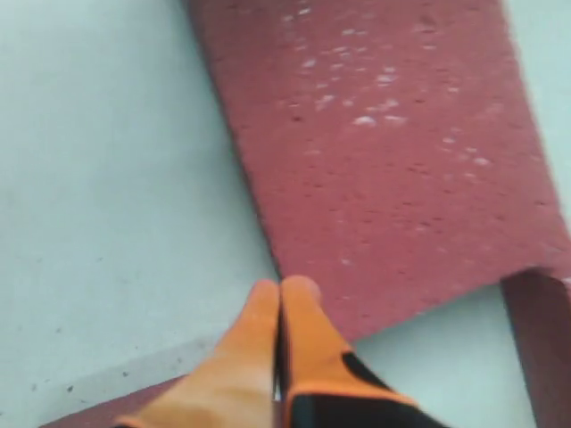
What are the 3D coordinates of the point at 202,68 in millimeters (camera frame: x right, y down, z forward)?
(-38, -58, 202)

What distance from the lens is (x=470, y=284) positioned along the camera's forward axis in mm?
172

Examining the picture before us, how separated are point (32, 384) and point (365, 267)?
0.508 feet

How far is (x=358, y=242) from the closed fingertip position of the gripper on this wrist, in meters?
0.06

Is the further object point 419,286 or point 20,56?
point 20,56

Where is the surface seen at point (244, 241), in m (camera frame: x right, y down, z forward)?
(-0.019, 0.022, 0.206)

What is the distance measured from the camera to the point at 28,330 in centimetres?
19.5

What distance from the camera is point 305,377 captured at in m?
0.07

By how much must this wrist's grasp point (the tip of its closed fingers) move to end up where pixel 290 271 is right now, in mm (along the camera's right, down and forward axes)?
(3, -3, 45)

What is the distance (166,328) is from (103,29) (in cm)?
13.8

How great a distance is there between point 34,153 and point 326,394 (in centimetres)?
18.1

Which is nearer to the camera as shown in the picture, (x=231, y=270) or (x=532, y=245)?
(x=532, y=245)

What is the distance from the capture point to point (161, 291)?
0.662 feet

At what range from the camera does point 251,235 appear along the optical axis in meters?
0.21

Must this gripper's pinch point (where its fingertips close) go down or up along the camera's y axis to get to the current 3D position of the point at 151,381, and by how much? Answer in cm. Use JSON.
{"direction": "down", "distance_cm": 5.3}

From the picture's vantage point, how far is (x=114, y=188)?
0.651 feet

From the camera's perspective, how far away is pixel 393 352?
0.22 meters

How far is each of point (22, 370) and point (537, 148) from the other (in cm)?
23.5

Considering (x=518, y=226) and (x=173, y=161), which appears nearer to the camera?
(x=518, y=226)

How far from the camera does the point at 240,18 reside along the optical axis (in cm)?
17.4

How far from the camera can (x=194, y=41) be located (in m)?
0.20

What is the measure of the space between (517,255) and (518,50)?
11.4 cm

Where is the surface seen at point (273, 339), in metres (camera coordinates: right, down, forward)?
(-0.002, 0.029, 0.087)

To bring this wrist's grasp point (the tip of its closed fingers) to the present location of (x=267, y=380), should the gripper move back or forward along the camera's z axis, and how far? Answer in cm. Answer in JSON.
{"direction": "back", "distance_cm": 4.9}

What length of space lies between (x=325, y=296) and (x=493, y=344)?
0.392 feet
